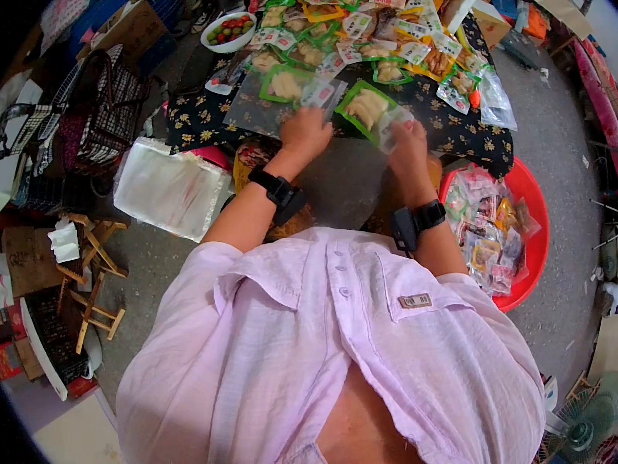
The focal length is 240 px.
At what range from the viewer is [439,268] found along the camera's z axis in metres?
0.32

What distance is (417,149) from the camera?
1.059 ft

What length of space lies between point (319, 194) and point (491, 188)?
0.72m

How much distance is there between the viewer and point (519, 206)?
2.394ft

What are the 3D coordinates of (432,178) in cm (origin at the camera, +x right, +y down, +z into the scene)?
(24.9, -10.9, 42.3)

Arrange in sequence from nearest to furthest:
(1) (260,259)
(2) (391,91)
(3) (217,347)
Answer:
(3) (217,347) → (1) (260,259) → (2) (391,91)

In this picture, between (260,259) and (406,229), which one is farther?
(406,229)

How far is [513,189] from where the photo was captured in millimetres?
800

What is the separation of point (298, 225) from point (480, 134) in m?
0.46

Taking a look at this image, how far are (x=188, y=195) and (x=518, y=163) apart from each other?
122.4 centimetres

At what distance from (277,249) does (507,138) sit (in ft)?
1.88

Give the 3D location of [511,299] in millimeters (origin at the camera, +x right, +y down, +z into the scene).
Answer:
(827, 282, 674)

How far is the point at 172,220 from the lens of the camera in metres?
0.55

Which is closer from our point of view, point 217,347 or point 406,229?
point 217,347

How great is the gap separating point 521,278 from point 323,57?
103.9cm

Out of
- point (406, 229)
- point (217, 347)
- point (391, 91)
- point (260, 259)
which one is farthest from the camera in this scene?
point (391, 91)

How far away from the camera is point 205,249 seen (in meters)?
0.28

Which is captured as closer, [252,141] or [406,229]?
[406,229]

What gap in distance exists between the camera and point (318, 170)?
34.86 inches

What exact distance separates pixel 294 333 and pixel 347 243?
0.20 m

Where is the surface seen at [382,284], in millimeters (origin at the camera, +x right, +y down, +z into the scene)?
(72, 52, 224)

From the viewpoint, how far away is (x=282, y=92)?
397 mm

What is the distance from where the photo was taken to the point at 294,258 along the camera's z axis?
247mm
